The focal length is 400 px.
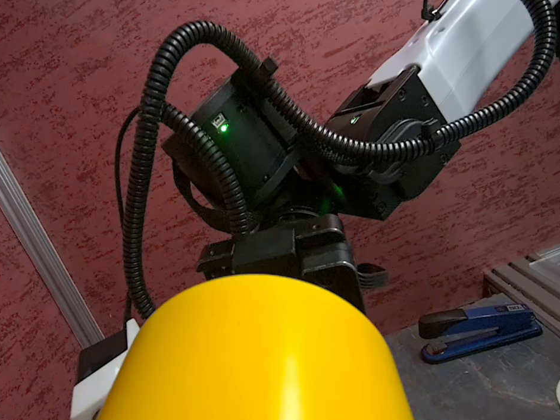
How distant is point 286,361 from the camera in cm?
7.8

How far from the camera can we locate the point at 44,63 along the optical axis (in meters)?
0.65

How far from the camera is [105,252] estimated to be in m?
0.73

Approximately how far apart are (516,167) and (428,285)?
9.25 inches

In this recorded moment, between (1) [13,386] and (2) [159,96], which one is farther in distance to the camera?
(1) [13,386]

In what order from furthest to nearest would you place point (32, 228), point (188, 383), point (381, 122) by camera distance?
1. point (32, 228)
2. point (381, 122)
3. point (188, 383)

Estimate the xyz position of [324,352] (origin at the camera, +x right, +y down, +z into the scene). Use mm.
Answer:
(9, 28, 83)

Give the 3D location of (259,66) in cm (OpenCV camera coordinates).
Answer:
(-1.2, -6.9, 21.5)

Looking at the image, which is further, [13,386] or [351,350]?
[13,386]

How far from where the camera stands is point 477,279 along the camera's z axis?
75.8 centimetres

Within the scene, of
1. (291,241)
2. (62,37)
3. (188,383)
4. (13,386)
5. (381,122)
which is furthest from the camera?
(62,37)

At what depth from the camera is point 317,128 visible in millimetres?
227

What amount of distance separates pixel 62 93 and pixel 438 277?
0.73 metres

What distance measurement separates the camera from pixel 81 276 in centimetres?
73.7

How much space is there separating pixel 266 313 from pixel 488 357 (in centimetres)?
58.9

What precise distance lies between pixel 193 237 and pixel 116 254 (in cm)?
15.3

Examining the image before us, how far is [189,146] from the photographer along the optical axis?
0.682 ft

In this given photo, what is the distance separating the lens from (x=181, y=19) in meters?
0.65

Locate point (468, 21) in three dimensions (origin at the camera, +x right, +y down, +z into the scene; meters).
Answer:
(0.117, -0.110, 0.273)

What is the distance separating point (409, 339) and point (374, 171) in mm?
516

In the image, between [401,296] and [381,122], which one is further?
[401,296]

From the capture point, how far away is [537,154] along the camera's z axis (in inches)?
28.05

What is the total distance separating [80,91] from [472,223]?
0.71 meters
